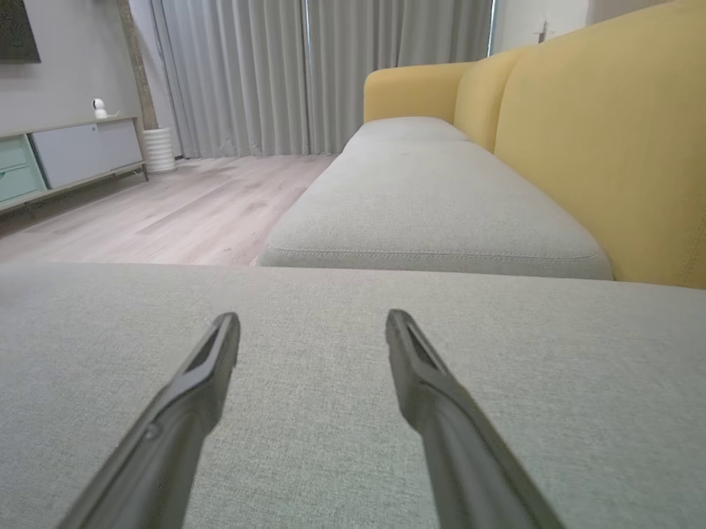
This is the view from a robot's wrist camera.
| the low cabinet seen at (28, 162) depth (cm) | 179.6 |
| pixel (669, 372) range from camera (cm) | 25.6 |
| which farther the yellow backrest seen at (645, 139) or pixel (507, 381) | yellow backrest seen at (645, 139) |
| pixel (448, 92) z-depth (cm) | 253.7 |
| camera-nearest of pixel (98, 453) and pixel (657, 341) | pixel (98, 453) |
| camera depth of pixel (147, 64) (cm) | 325.5 |
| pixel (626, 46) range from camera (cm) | 65.2 |
